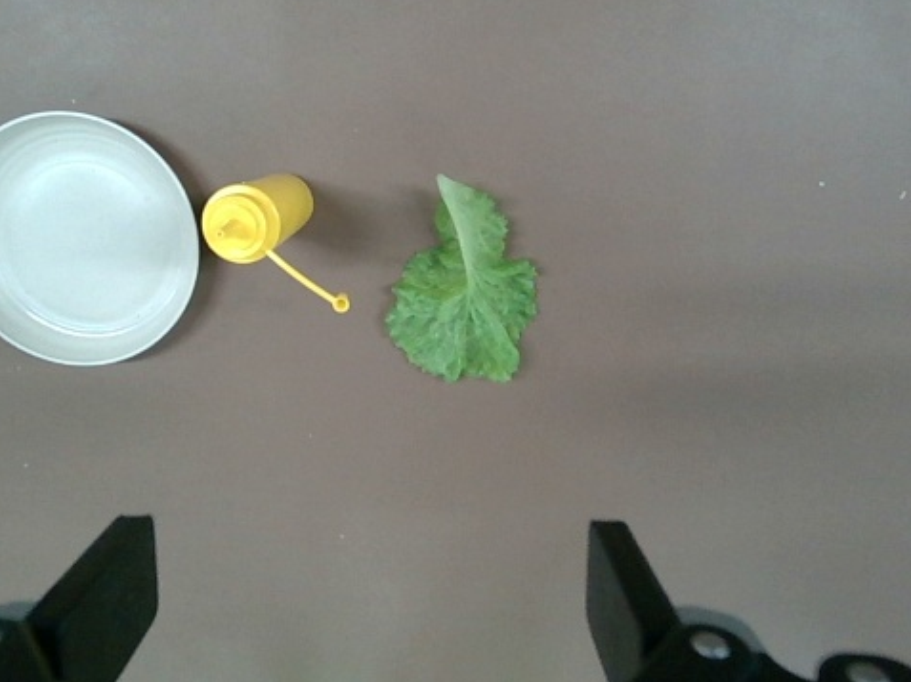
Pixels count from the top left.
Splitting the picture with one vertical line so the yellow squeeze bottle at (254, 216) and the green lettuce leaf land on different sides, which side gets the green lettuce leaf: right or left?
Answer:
Right
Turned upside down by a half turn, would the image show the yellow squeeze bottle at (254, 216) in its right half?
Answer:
Yes
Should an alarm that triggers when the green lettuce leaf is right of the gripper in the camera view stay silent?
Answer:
No
